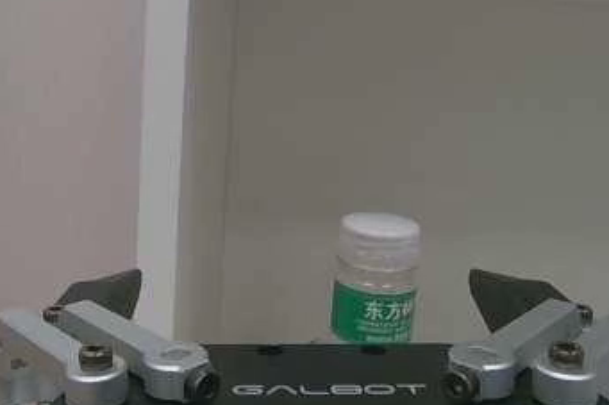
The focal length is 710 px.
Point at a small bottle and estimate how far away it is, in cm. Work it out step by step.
Pixel: (372, 295)
Endpoints: (335, 276), (415, 282)
Size in pixels = √((415 - 335)² + (282 - 276)²) = 80 px
Real size ≈ 3.9 cm
Distance from the camera = focal length × real size / size in pixels = 710 × 3.9 / 80 = 34.6 cm
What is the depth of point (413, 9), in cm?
52.9
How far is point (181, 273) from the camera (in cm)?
33.4
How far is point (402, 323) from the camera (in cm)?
33.4
